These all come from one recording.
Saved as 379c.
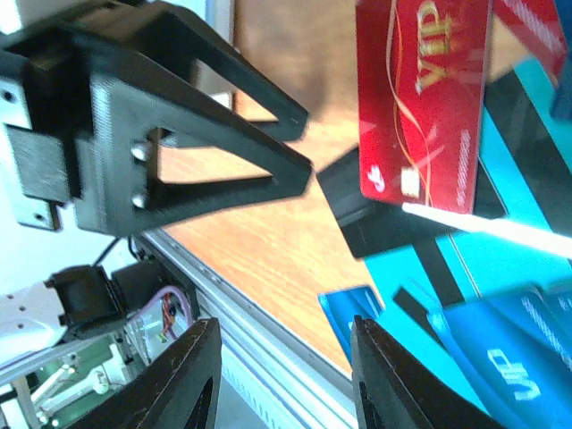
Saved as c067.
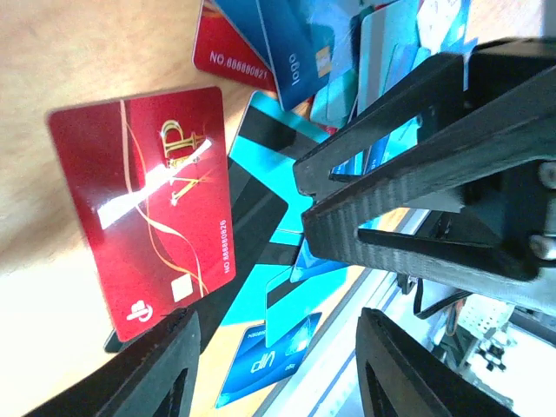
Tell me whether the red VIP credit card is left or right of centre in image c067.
Left.
